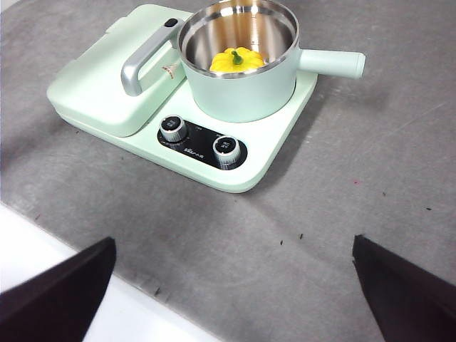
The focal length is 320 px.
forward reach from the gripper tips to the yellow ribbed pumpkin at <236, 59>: 0.354 meters
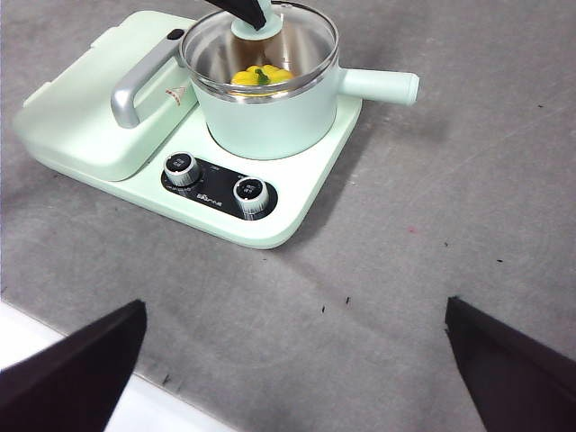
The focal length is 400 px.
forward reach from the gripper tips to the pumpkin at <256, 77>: 0.361 meters
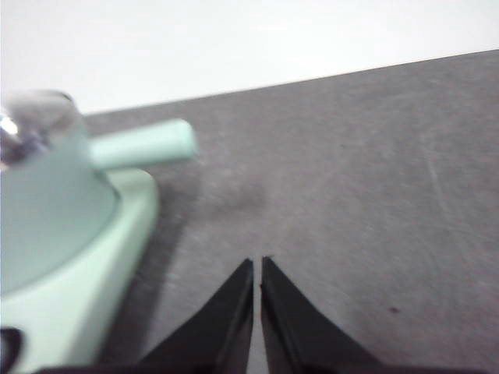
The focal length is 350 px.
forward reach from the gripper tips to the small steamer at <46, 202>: 0.116 meters
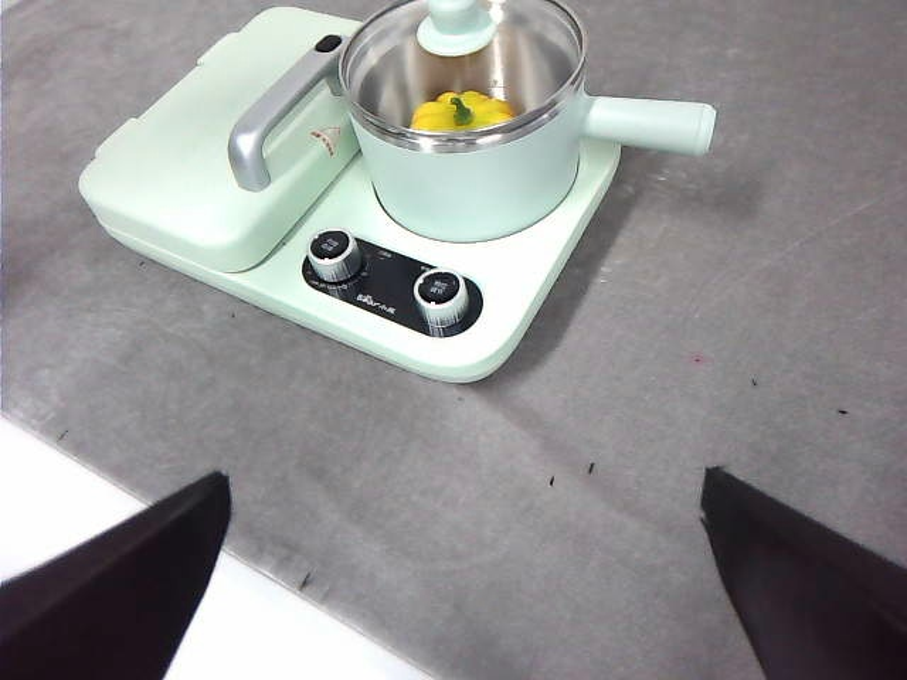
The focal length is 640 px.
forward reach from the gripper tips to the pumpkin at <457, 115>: 0.352 meters
